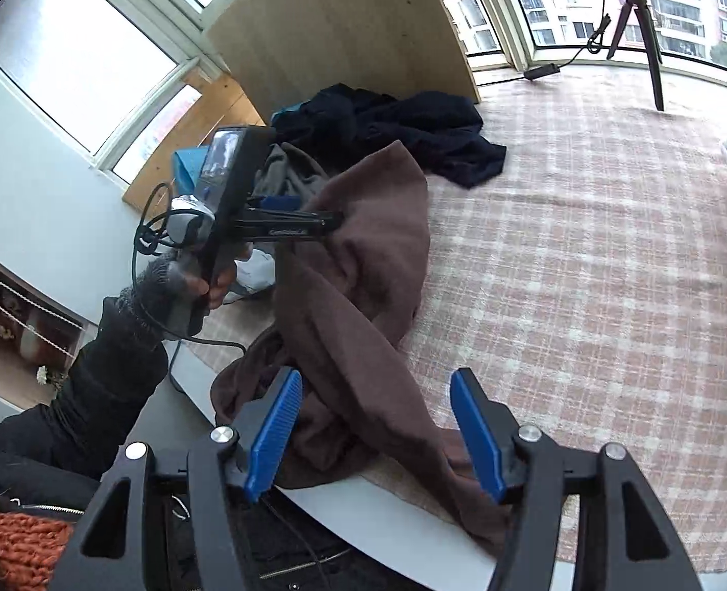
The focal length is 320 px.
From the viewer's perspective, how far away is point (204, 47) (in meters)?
0.54

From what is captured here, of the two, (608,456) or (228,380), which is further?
(228,380)

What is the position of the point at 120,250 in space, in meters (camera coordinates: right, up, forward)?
(-0.563, 0.101, 0.559)

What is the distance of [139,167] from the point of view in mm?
581

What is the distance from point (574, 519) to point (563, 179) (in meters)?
0.40

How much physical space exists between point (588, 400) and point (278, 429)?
0.27 meters

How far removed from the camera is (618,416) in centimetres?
19.9

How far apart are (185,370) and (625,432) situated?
0.75 meters

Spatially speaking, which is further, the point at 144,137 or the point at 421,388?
the point at 144,137

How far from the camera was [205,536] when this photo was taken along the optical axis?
4.5cm

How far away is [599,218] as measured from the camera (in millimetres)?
286

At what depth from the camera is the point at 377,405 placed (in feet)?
0.84

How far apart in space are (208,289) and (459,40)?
1.503 feet

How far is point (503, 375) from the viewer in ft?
0.93

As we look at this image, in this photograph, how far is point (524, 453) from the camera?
69 millimetres

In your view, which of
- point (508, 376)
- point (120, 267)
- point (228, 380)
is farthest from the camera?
point (120, 267)

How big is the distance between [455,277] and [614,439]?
258 millimetres

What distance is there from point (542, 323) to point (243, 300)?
1.608ft

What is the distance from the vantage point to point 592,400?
22.1cm

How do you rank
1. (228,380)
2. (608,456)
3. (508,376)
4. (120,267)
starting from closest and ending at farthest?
1. (608,456)
2. (508,376)
3. (228,380)
4. (120,267)

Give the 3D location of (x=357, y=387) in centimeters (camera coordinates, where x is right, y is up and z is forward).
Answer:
(-0.6, -8.0, 26.4)

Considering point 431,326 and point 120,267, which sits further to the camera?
point 120,267

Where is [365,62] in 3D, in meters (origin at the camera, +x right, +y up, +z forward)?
(0.000, 0.393, 0.425)
